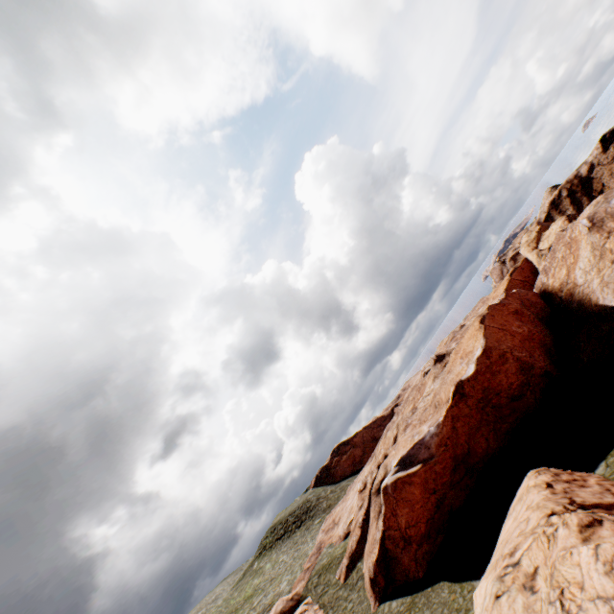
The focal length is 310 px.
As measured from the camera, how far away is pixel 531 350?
31.2 m

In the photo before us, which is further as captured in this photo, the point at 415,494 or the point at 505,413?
the point at 505,413

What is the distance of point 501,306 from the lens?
118 feet

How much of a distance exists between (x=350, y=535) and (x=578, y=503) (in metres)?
24.6

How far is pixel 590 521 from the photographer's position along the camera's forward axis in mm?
11602

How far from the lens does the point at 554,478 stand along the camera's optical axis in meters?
17.5

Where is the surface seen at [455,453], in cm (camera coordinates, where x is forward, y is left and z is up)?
(2539, -1226, -1210)

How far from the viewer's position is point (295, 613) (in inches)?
1133

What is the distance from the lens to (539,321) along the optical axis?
127 ft

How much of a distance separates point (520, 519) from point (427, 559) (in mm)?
10622

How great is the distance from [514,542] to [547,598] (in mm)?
3635

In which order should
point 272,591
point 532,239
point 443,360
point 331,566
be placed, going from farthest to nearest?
point 532,239 > point 443,360 > point 272,591 > point 331,566

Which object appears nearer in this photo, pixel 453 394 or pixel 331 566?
pixel 453 394

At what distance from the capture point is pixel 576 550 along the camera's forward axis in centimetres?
1048

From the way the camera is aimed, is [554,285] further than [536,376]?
Yes

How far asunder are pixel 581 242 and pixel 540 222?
3309 centimetres

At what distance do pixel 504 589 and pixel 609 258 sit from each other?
111 ft

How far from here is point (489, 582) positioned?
1325 cm

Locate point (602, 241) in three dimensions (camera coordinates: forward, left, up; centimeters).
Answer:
(3234, -3118, 692)

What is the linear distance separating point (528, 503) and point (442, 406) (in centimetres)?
1489

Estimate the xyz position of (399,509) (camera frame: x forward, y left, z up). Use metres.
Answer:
(23.14, -6.98, -15.29)

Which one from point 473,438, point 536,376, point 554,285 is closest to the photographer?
point 473,438

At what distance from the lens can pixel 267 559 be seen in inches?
2067
